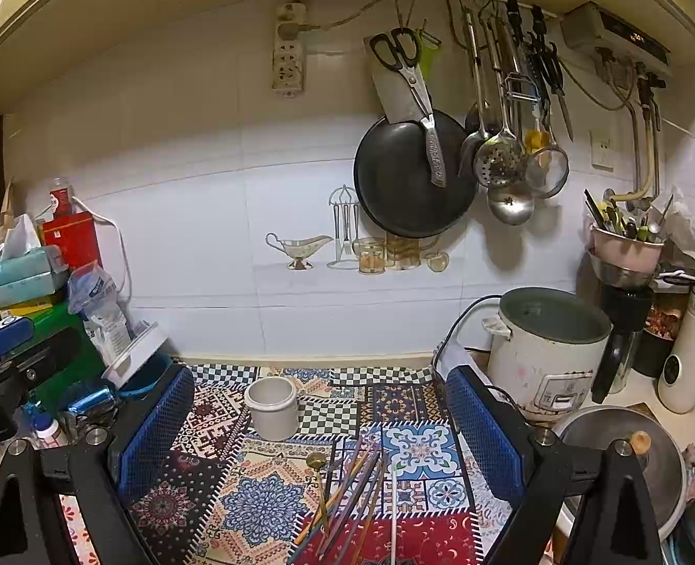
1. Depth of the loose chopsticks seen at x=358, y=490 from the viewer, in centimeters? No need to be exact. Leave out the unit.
42
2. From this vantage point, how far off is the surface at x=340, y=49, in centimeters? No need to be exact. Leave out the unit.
50
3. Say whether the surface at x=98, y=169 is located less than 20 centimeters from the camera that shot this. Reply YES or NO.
NO
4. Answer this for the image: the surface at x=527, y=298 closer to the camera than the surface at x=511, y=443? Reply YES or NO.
NO
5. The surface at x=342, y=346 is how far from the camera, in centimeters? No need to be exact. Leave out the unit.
71
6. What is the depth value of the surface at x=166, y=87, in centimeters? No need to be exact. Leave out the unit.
51
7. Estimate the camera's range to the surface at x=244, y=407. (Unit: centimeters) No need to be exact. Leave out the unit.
61
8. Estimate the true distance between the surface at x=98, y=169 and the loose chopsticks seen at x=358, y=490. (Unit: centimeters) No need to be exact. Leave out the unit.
86
